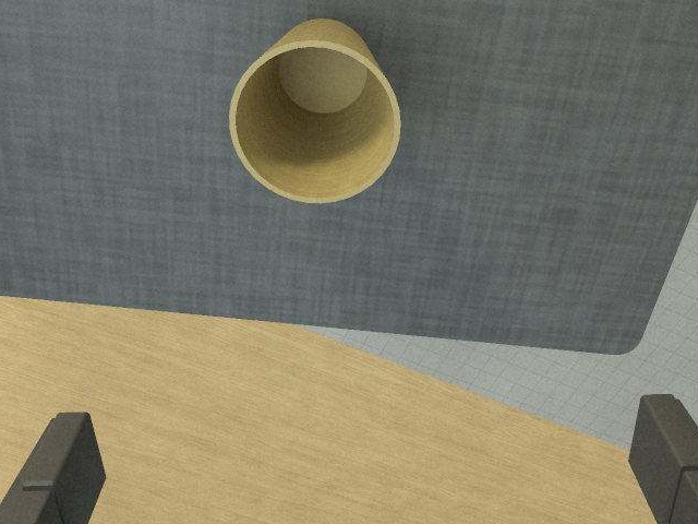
The z-distance from the camera to the cup @ (x=315, y=115) is 436 millimetres.
Straight-line distance, pixel (x=576, y=227) to the cup @ (x=315, y=115): 188 millimetres.
distance from pixel (x=93, y=210) to pixel (x=538, y=21) is roughly 300 millimetres
Pixel (x=538, y=21) sits 413 millimetres from the camera.
Of pixel (x=120, y=348) and pixel (x=634, y=368), the one nearer the lens is pixel (x=634, y=368).
